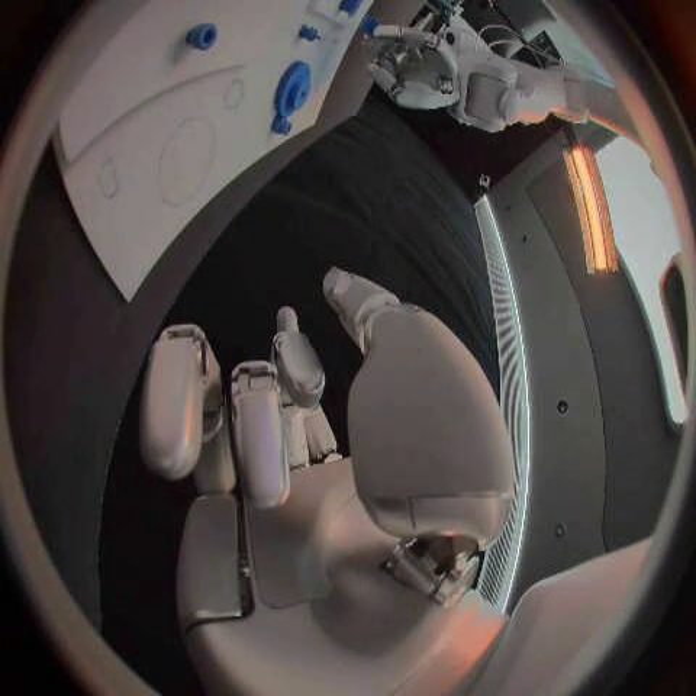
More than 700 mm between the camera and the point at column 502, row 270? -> yes
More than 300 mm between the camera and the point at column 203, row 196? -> no
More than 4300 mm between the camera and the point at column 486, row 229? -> no
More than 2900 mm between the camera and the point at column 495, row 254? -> no
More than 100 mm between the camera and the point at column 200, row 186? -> yes
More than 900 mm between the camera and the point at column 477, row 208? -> yes
